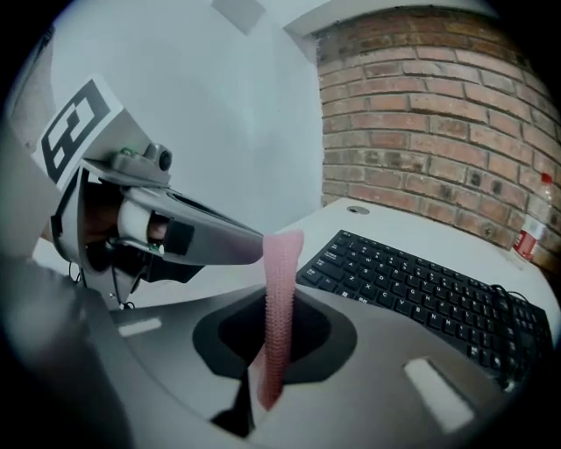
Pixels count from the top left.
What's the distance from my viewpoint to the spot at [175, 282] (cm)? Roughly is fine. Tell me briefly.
From the viewpoint of this photo, the spot at [175, 282] is 16cm away.
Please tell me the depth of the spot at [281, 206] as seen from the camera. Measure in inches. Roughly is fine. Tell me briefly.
The camera is separated from the spot at [281, 206] by 18in.
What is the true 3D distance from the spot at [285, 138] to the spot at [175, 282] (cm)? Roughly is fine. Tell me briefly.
Straight-line distance, the spot at [285, 138] to the spot at [175, 282]: 45cm.
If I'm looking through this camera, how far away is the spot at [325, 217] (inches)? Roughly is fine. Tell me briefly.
The range from the camera to the spot at [325, 217] is 13in.
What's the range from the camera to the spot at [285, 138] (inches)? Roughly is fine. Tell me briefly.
In camera coordinates, the spot at [285, 138] has a depth of 15in.
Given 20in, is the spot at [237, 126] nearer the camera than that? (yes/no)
Yes
